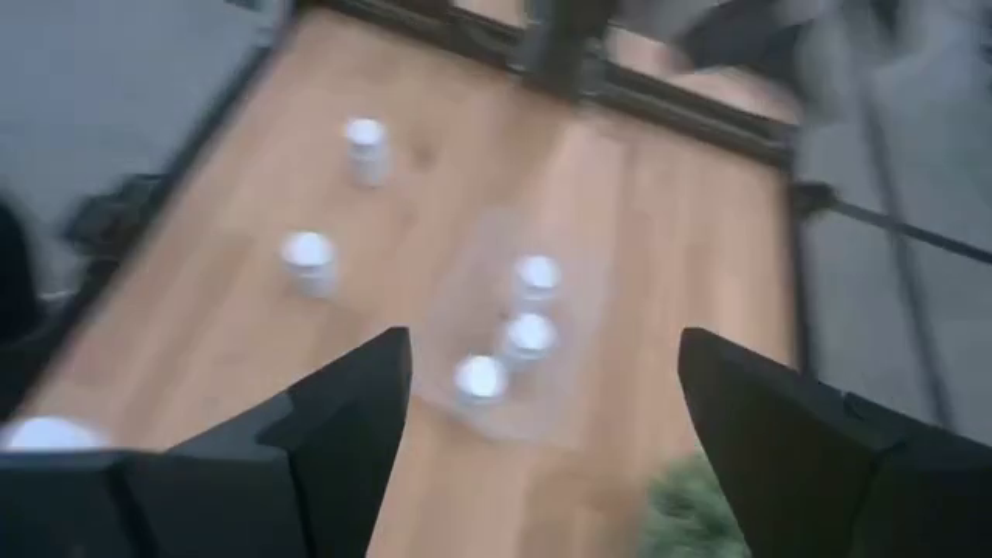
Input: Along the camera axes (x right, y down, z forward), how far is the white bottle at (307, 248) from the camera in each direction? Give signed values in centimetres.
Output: (-17.0, -2.6, 45.0)
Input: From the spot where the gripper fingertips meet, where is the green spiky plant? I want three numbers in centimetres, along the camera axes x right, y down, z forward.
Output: (13.5, 17.1, 26.4)
